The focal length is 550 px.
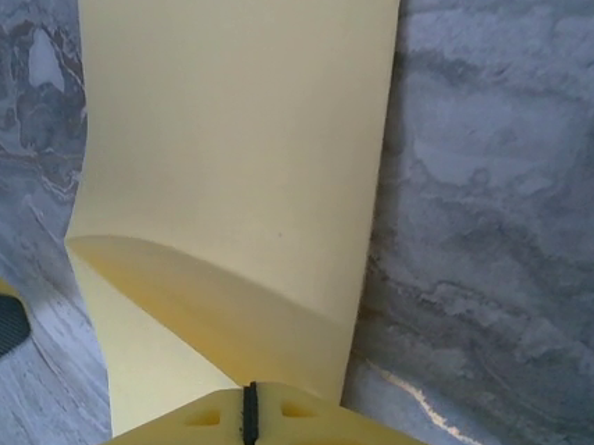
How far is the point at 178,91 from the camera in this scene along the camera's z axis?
123 millimetres

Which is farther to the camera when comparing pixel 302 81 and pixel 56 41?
pixel 56 41

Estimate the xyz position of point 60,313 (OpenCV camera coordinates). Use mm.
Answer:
(-84, 33, 187)

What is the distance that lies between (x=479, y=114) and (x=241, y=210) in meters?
0.05

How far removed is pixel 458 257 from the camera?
0.09 metres

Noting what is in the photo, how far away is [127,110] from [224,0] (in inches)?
1.72

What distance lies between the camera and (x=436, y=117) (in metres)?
0.09

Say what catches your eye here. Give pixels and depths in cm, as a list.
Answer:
- sheet (242, 124): 11.3 cm

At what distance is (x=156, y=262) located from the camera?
141mm

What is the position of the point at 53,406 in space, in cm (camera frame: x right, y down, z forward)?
(-9.7, 7.3, 20.9)

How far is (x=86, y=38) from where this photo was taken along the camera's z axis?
0.14 meters

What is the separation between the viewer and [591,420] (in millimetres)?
85

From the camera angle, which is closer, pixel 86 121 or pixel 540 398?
pixel 540 398

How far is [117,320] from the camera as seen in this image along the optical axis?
0.16 m

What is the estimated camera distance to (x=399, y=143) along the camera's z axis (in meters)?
0.09

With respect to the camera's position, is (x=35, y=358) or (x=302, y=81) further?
(x=35, y=358)

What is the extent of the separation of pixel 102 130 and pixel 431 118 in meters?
0.10
